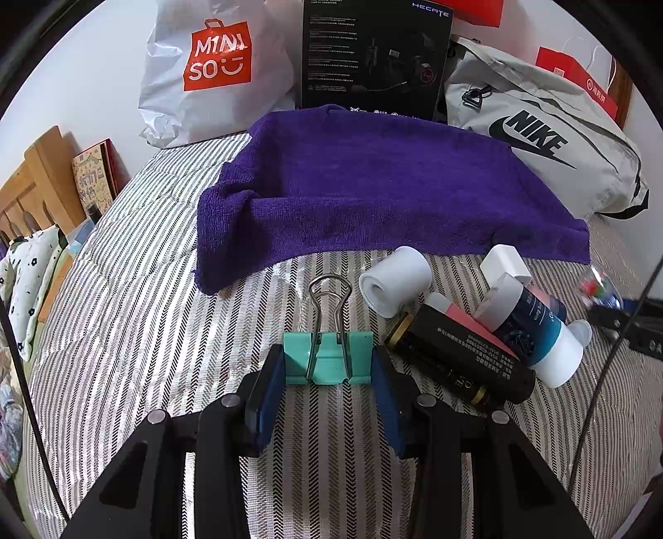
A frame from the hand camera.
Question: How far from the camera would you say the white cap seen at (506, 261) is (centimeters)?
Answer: 13.7 cm

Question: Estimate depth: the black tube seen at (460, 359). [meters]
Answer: 0.105 m

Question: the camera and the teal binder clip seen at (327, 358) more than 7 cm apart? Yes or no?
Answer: yes

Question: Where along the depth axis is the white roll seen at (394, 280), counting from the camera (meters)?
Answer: 0.123 m

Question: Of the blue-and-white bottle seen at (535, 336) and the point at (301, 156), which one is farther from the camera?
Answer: the point at (301, 156)

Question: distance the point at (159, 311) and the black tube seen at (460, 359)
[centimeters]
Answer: 17.2 cm

